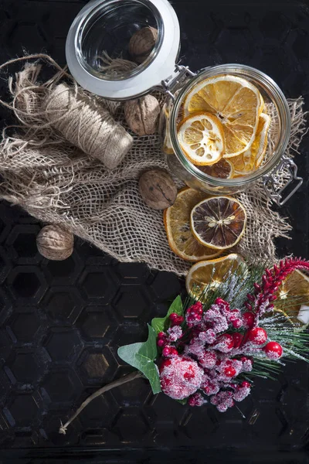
Length of the twine spool (longest side)?
A: 0.249 metres
B: 0.145 metres
C: 0.426 metres
D: 0.085 metres
D
gripper aperture needed for the dried orange slice at 229,108?
A: 0.065 metres
B: 0.128 metres
A
Is the breadth of the glass jar rim at 281,113 smaller than 0.2 metres?
A: Yes
B: No
A
In the actual world, the sugared berry cluster at 211,353 is how far from the walnut at 142,114?
A: 0.146 metres
B: 0.476 metres
C: 0.216 metres
D: 0.321 metres
C
